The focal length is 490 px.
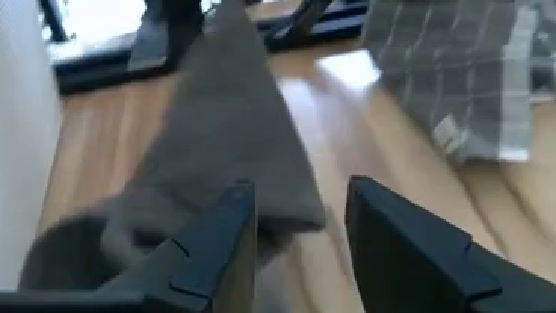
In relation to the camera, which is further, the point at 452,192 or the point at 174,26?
the point at 174,26

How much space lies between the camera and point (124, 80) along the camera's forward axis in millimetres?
672

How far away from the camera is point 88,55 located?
2.382 ft

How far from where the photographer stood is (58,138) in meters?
0.568

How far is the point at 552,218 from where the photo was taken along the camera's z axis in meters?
0.409

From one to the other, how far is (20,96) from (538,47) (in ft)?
1.798

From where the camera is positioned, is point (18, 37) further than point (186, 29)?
No

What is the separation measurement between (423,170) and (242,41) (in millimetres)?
269

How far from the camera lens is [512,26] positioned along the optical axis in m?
0.567

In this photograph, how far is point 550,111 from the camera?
514 mm

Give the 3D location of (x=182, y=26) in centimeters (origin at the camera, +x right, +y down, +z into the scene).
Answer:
(-12.1, -16.3, 59.7)

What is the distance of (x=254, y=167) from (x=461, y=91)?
1.102 ft

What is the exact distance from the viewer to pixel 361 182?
0.102 meters

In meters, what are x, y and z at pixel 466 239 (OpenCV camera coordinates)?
(0.028, 0.012, 0.077)

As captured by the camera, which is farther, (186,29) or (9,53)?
(186,29)

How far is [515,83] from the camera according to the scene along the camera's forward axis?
19.72 inches

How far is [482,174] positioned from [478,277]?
0.422 m

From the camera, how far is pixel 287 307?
36.3 centimetres

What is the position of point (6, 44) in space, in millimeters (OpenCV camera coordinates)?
(-234, -96, 398)

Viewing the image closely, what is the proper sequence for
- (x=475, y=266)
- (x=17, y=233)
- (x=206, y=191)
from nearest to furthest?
(x=475, y=266) < (x=206, y=191) < (x=17, y=233)

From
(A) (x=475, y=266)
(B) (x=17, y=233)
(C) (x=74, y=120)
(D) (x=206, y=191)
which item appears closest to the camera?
(A) (x=475, y=266)

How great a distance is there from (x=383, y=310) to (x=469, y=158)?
0.419m

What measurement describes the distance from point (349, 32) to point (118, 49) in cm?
34.7
